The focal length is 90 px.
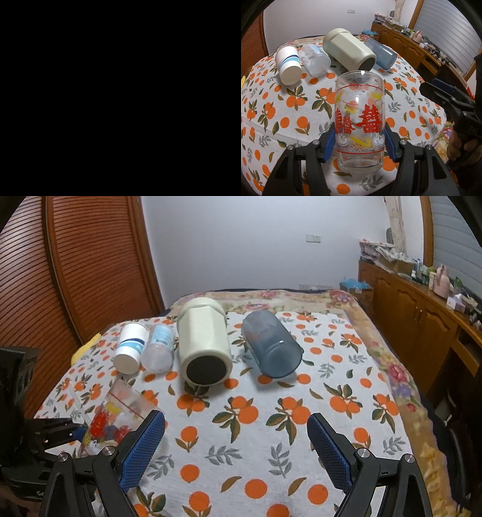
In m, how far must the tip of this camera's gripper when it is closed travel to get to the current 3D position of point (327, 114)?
0.06

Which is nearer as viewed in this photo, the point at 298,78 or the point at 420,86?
the point at 420,86

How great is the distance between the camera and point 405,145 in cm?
7.0

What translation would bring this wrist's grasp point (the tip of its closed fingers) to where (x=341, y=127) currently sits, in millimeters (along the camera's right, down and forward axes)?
(-18, -10, -48)

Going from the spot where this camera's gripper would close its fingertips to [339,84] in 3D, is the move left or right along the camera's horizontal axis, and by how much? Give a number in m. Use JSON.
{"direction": "left", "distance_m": 0.022}

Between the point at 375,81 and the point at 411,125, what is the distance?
0.14 metres

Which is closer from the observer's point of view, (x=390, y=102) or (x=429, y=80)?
(x=390, y=102)

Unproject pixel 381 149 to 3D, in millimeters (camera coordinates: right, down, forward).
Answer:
(20, 47, 79)

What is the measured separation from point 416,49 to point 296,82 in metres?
1.48

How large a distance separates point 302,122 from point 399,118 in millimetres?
182

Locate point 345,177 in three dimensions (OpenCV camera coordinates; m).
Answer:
(-0.023, 0.111, 0.096)

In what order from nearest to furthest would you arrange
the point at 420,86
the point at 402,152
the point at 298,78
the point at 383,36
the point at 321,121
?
the point at 402,152
the point at 420,86
the point at 321,121
the point at 298,78
the point at 383,36

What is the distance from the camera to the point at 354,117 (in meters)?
0.08

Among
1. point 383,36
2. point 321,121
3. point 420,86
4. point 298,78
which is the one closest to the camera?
point 420,86

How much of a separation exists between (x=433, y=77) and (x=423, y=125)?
1214 mm

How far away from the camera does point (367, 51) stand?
0.563ft

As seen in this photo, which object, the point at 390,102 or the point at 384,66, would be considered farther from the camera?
the point at 384,66

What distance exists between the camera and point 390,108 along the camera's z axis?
186 millimetres

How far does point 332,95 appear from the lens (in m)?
0.17

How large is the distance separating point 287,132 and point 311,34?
2132 mm

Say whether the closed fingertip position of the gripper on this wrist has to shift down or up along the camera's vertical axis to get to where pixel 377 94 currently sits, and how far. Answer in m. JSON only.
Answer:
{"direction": "up", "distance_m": 0.040}

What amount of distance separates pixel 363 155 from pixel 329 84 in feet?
0.51

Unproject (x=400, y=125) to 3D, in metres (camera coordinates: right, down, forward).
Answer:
(0.079, 0.051, 0.168)

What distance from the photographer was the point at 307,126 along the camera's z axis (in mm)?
127

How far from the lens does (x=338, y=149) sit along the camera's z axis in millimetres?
79

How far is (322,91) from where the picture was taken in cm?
17.2

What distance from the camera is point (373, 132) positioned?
7.7cm
